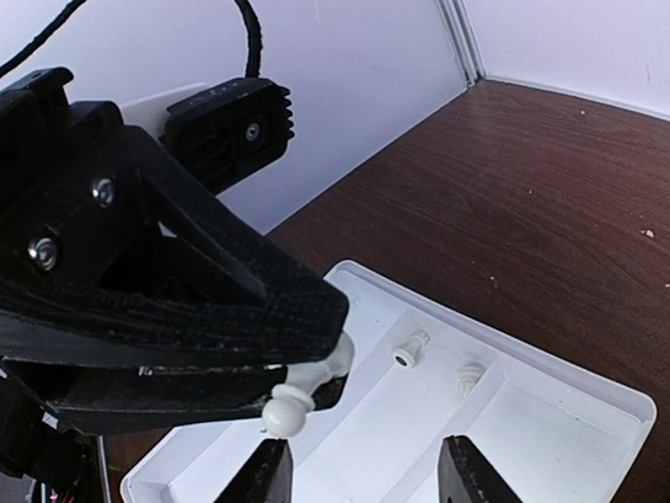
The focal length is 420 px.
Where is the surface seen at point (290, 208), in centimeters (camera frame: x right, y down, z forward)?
(-6.3, -6.1, 59.0)

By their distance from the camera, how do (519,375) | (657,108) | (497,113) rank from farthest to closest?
(497,113) → (657,108) → (519,375)

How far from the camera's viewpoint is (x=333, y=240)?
0.459 metres

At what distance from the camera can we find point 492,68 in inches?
23.45

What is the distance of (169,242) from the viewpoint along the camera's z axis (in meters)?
0.107

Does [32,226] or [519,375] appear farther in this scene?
[519,375]

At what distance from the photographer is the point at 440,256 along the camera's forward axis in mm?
371

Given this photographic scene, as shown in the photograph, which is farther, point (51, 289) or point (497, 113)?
point (497, 113)

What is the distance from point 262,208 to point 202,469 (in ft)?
1.164

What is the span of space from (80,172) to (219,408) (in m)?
0.064

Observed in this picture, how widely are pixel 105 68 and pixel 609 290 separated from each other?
548 millimetres

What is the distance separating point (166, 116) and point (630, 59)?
50.1 cm

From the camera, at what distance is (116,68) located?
40.9 centimetres

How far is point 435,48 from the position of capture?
23.61 inches

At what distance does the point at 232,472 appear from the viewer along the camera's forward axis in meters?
0.296

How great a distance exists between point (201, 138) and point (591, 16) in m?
0.489

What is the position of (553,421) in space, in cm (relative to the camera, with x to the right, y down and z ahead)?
(13.4, 10.7, 22.0)

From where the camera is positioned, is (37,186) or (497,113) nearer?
(37,186)

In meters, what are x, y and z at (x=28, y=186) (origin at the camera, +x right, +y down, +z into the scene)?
(-0.073, -0.014, 0.080)

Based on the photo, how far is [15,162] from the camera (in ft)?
0.249

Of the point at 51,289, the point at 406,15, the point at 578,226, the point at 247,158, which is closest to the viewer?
the point at 51,289

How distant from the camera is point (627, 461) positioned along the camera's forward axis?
153mm

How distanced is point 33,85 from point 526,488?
0.287 metres
